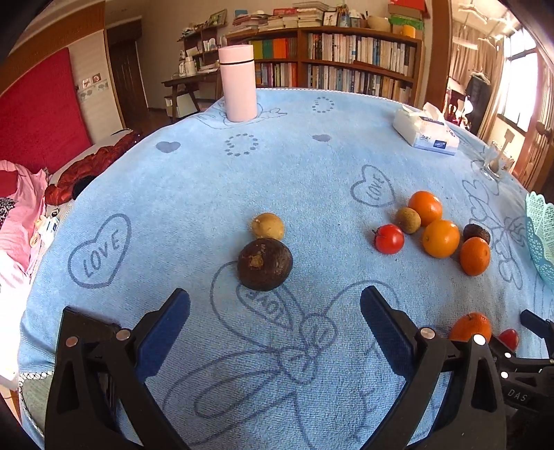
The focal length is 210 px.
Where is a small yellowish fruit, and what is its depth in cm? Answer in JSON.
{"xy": [267, 227], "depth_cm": 17.1}
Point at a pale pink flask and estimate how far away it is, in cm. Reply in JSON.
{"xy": [238, 85], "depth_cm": 32.4}
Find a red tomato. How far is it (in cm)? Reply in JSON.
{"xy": [389, 239], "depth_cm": 16.2}
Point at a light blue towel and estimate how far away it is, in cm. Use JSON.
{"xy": [312, 166], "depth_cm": 25.7}
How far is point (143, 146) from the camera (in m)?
0.248
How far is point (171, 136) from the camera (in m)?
0.265
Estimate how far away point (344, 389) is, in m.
0.101
